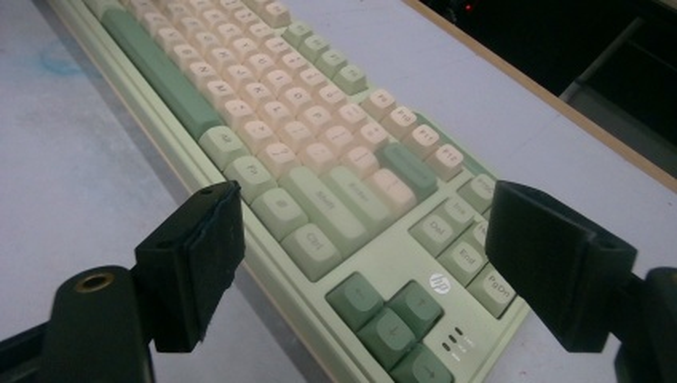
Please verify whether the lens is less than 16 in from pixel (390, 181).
yes
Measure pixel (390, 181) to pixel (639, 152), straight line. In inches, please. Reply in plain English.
Approximately 64.6 in.
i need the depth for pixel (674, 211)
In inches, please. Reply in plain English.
12.7 in from the camera.
